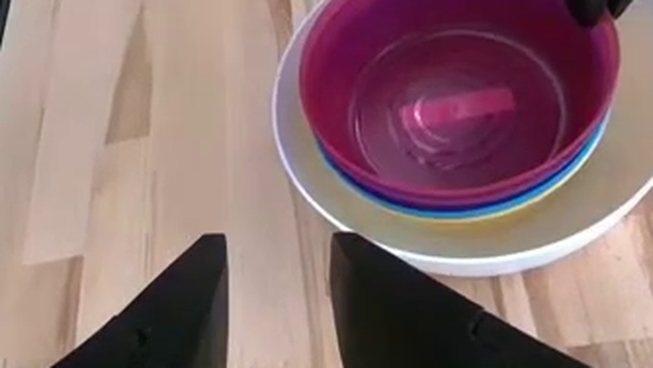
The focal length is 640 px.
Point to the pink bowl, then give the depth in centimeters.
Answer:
(448, 89), 29.9 centimeters

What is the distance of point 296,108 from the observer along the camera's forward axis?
0.283 m

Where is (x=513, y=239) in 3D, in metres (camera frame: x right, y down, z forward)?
(0.064, 0.019, 0.235)

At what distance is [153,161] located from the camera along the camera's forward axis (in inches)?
14.31

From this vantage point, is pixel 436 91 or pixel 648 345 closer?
pixel 648 345

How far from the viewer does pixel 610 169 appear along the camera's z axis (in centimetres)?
23.9

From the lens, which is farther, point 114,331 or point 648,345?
point 648,345

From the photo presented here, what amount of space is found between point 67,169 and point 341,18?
7.91 inches

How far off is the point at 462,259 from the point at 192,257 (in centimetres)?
15.8

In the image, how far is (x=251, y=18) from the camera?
39.3 cm

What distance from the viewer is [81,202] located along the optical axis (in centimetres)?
36.4

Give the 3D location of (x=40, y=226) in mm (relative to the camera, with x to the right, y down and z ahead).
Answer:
(-173, 26, 363)

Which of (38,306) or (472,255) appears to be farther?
(38,306)

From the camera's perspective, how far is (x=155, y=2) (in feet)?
1.395

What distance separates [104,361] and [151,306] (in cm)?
1.4

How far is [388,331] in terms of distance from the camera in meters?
0.081

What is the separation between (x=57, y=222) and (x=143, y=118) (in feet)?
0.267

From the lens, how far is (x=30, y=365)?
324 mm
